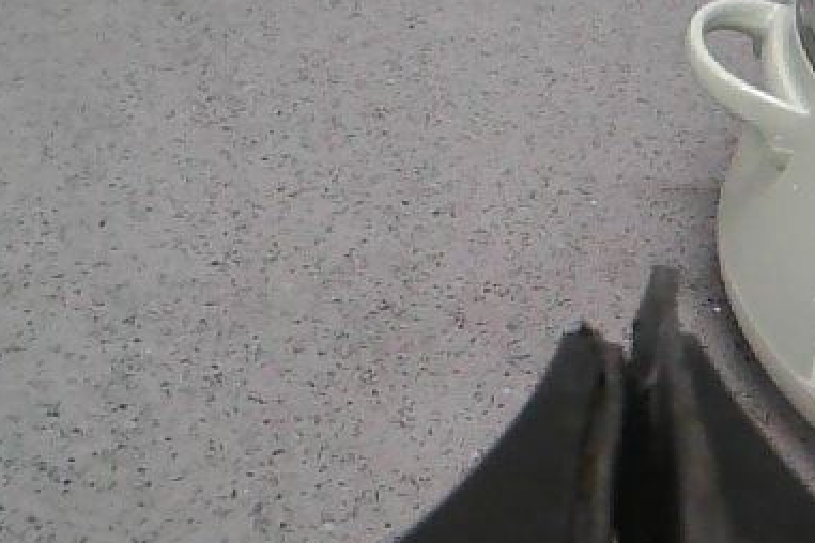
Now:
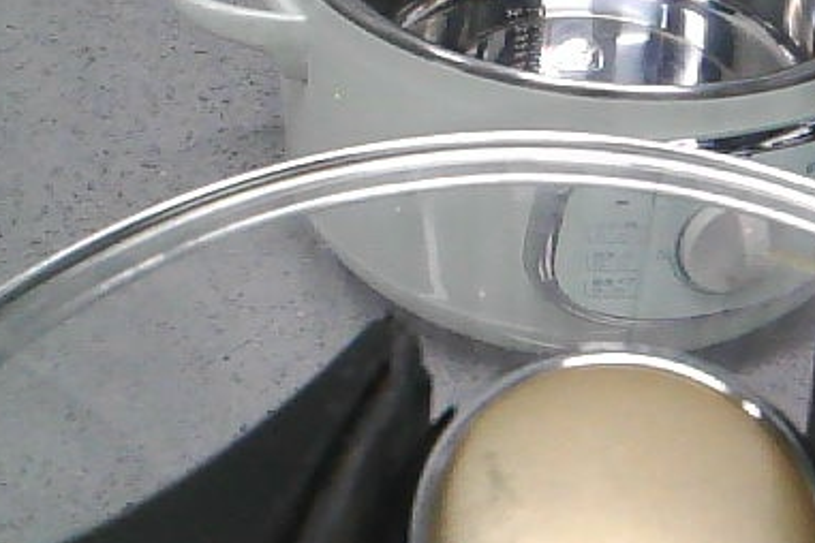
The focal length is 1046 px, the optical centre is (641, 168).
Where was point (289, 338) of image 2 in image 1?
hidden
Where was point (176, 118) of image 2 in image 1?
[613, 156]
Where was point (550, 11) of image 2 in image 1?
out of view
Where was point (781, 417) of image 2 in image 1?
moved
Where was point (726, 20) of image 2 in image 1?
out of view
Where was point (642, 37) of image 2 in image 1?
out of view
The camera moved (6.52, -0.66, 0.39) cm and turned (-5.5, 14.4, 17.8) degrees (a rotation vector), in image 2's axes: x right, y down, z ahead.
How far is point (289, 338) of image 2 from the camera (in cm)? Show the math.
Match in image 1: hidden, so can't triangulate
Depth by eye ~ 38.4 cm
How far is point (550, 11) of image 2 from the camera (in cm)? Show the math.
Match in image 1: out of view, so can't triangulate
Depth by eye ~ 48.4 cm
